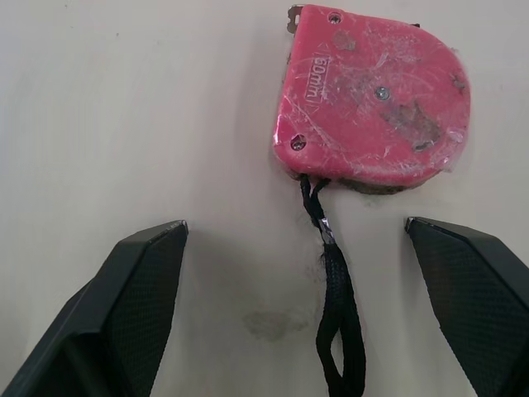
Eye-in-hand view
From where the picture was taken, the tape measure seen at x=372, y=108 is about 99 mm away.
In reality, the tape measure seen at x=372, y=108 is 58 mm wide.
